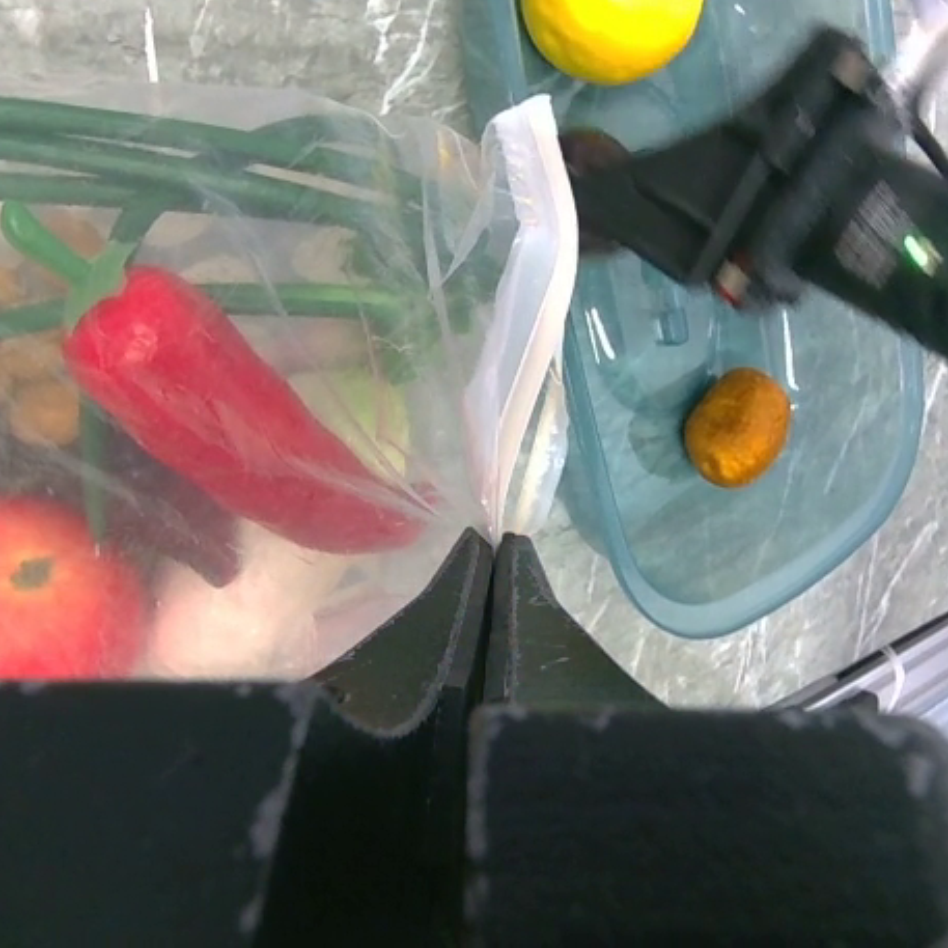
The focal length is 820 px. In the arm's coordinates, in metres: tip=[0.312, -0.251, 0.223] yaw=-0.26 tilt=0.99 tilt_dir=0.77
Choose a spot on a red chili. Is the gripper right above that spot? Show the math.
Red chili: at (156, 351)
Where the gripper would land: (208, 468)
Offset right in the picture ≈ -0.013 m
Offset up in the picture ≈ 0.042 m
Picture right, in the arm's axes = (cos(yaw), sin(yaw)) = (cos(-0.26), sin(-0.26)) = (0.966, -0.257)
Picture up, in the arm's axes = (-sin(yaw), cos(yaw)) = (0.257, 0.966)
Move = offset right × picture right + offset up × picture up = -0.013 × (0.966, -0.257) + 0.042 × (0.257, 0.966) = (-0.002, 0.044) m
Goal = tip + move = (0.312, -0.251) + (-0.002, 0.044) = (0.310, -0.207) m
Length of the move = √((-0.002)² + 0.044²) = 0.044 m
Lined up (within 0.02 m)? 0.044 ≥ 0.02, so no
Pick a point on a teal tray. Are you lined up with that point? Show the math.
Teal tray: at (710, 559)
Where the gripper would land: (208, 468)
Offset right in the picture ≈ 0.304 m
Offset up in the picture ≈ -0.074 m
Picture right, in the arm's axes = (cos(yaw), sin(yaw)) = (cos(-0.26), sin(-0.26)) = (0.966, -0.257)
Picture up, in the arm's axes = (-sin(yaw), cos(yaw)) = (0.257, 0.966)
Move = offset right × picture right + offset up × picture up = 0.304 × (0.966, -0.257) + (-0.074) × (0.257, 0.966) = (0.275, -0.150) m
Goal = tip + move = (0.312, -0.251) + (0.275, -0.150) = (0.587, -0.401) m
Length of the move = √(0.275² + (-0.150)²) = 0.313 m
Lined up (within 0.02 m)? 0.313 ≥ 0.02, so no
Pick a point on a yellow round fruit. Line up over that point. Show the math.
Yellow round fruit: at (608, 15)
Where the gripper would land: (208, 468)
Offset right in the picture ≈ 0.150 m
Offset up in the picture ≈ 0.184 m
Picture right, in the arm's axes = (cos(yaw), sin(yaw)) = (cos(-0.26), sin(-0.26)) = (0.966, -0.257)
Picture up, in the arm's axes = (-sin(yaw), cos(yaw)) = (0.257, 0.966)
Move = offset right × picture right + offset up × picture up = 0.150 × (0.966, -0.257) + 0.184 × (0.257, 0.966) = (0.192, 0.139) m
Goal = tip + move = (0.312, -0.251) + (0.192, 0.139) = (0.504, -0.112) m
Length of the move = √(0.192² + 0.139²) = 0.237 m
Lined up before moving (within 0.02 m)? 0.237 ≥ 0.02, so no
